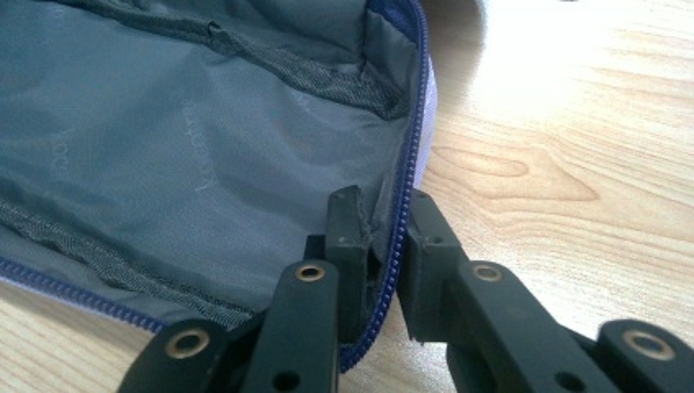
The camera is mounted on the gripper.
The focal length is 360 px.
Q: Is the spot at (274, 46) farther from the camera than the spot at (64, 207), or is it the other way around? Return JSON.
A: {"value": "spot at (274, 46)"}
Q: Is the spot at (645, 248) more in the foreground than the spot at (171, 54)? Return JSON.
A: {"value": true}
Q: Measure the straight-line distance from the spot at (171, 54) to the spot at (171, 18). Report lengths in millimetres. Return JSON.
A: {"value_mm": 19}
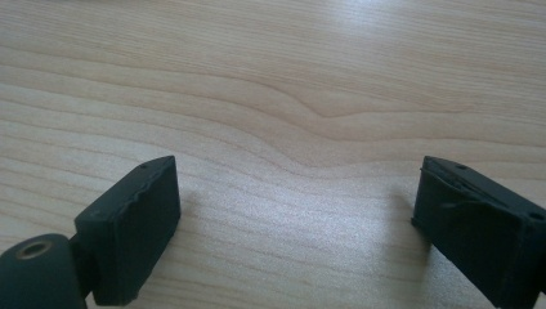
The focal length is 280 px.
Q: Is the spot at (441, 97) farther from the camera than the spot at (216, 255), or is it the other way around? Return JSON.
A: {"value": "spot at (441, 97)"}
Q: Is the spot at (486, 198) more in the foreground than the spot at (34, 225)? Return JSON.
A: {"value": true}
Q: Measure the straight-line distance from the spot at (441, 97) to the spot at (486, 198). Report lengths in millimetres. Return JSON.
A: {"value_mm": 76}
